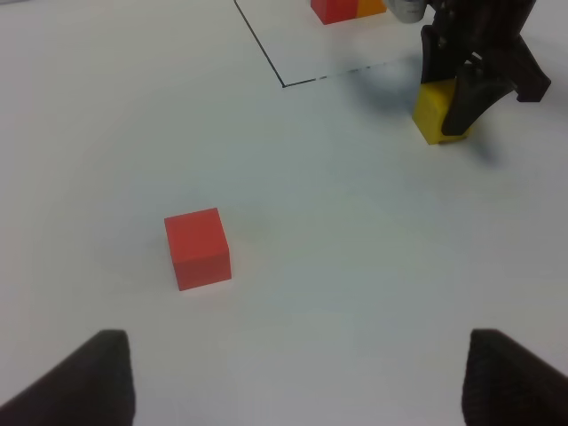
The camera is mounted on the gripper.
Prompt: would 54 cm of forward travel leave the gripper short of the red block at column 196, row 234
Response: no

Prompt: How far ahead of the fingertips is the yellow block at column 435, row 95, measured along the gripper's pointing direction? Roughly is fine.
Response: roughly 38 cm

Prompt: Side offset from my fingertips to the yellow block at column 435, row 95? Roughly is fine.
Response: right 13 cm

Prompt: Measure the sideways offset of the red block at column 196, row 234 from the jaws. Roughly is fine.
Response: left 7 cm

